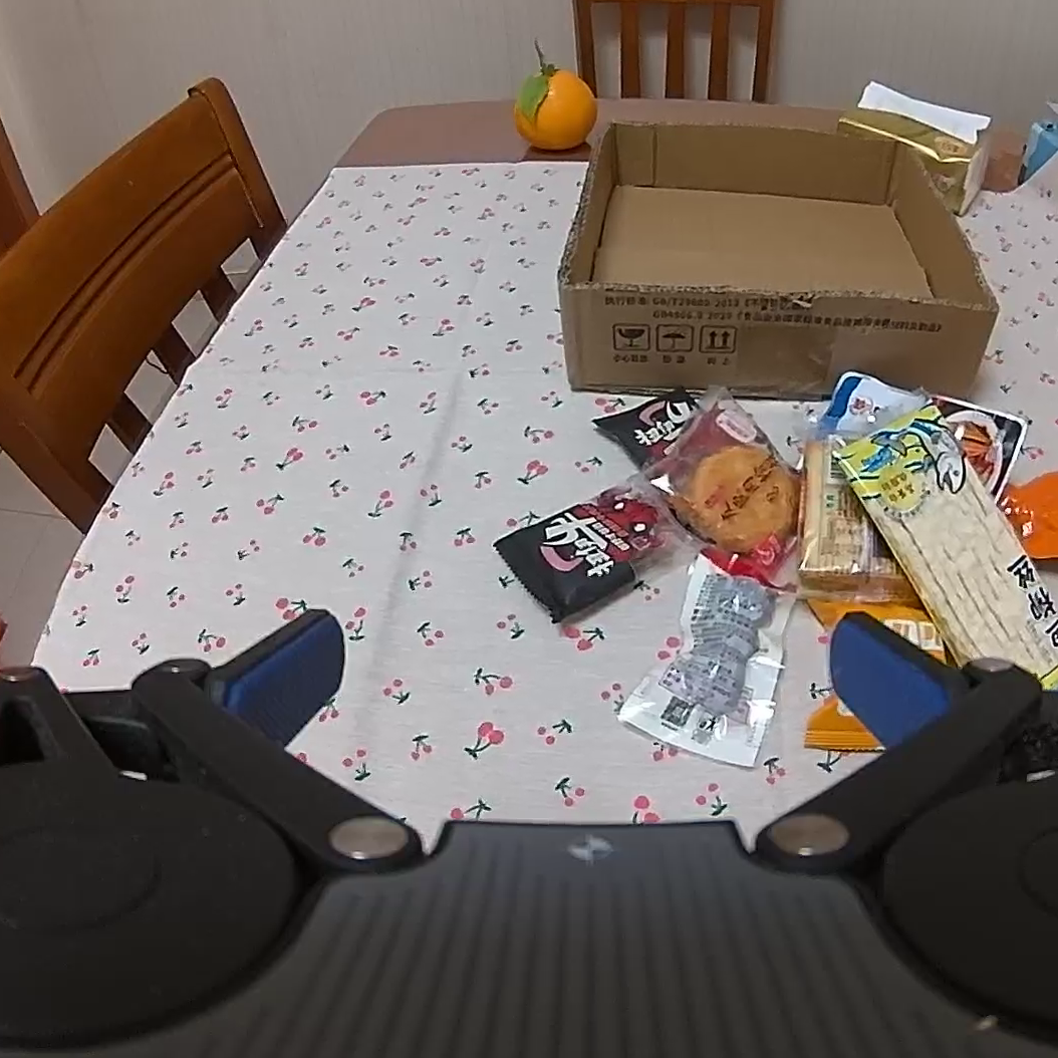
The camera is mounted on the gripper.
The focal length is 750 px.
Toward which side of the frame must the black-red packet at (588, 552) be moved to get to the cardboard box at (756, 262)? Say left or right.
right
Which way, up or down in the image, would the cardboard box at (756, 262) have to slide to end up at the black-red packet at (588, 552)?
down
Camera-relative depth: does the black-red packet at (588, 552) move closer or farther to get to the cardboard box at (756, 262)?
farther
